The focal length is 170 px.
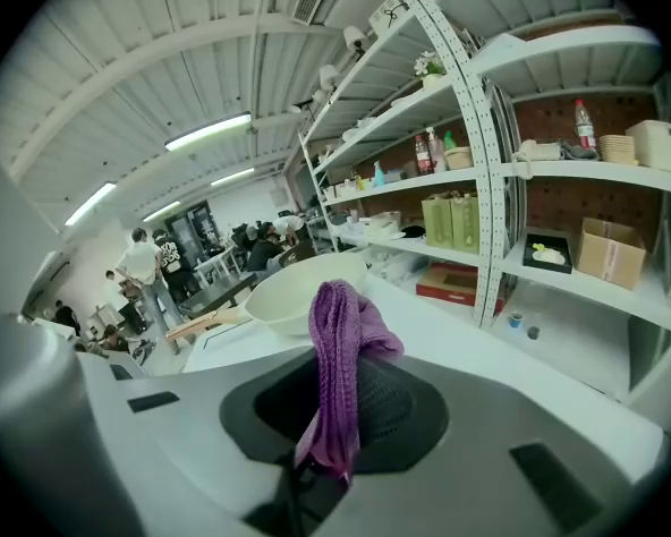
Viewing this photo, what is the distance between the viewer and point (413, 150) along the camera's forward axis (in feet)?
4.395

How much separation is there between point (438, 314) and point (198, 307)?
159.1cm

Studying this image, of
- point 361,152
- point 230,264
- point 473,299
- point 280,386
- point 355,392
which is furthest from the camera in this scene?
point 230,264

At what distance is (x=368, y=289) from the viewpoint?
0.451 meters

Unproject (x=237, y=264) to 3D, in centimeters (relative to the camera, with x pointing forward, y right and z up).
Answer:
(445.5, -275.5, 10.0)

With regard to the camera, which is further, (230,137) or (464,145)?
(230,137)

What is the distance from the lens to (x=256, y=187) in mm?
5226

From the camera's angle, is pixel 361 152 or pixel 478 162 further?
pixel 361 152

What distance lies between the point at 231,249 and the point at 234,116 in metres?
3.027

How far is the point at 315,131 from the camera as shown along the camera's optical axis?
1.611 meters

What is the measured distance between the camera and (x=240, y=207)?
5.174 meters

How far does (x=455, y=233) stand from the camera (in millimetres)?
804

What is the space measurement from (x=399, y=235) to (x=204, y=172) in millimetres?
5262

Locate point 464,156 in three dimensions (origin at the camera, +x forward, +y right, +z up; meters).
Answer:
(0.575, 0.576, 0.495)

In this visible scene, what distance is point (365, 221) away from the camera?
153.1 centimetres

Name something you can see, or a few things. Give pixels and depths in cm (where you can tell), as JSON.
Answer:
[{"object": "cloth", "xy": [339, 354], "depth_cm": 9.0}, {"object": "shelves", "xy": [484, 143]}, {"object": "frying pan", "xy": [303, 292], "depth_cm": 51.4}]

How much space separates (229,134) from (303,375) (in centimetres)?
418.0

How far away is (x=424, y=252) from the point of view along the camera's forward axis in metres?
1.037
